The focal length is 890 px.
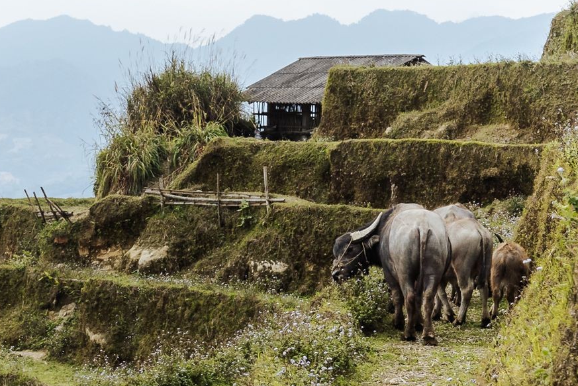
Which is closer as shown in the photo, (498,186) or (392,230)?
(392,230)

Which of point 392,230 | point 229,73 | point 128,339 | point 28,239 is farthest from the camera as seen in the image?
point 229,73

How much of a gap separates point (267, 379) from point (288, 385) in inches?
27.5

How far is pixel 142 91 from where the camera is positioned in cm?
3510

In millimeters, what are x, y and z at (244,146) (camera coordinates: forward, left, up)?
(28859, 1453, 1475)

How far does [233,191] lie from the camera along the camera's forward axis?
27673mm

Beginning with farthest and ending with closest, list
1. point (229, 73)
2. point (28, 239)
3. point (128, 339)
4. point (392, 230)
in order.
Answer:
1. point (229, 73)
2. point (28, 239)
3. point (128, 339)
4. point (392, 230)

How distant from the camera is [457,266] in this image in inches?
620

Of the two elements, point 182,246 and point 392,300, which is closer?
point 392,300

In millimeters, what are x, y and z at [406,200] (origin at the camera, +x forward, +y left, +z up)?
(25433, -3259, -227)

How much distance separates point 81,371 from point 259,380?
11.7 m

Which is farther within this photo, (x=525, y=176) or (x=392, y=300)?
(x=525, y=176)

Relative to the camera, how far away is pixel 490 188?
24.1 m

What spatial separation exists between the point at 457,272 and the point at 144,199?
13.9 metres

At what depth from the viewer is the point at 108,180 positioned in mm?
32241

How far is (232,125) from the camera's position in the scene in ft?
115

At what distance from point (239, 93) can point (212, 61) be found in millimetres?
2054

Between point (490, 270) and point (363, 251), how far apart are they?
2337 millimetres

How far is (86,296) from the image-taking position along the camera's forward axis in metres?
24.7

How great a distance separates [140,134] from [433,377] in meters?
21.3

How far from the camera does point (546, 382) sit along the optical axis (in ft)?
22.4

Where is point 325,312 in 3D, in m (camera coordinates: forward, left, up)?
(16.24, -0.65, -2.17)

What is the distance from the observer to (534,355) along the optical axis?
735cm
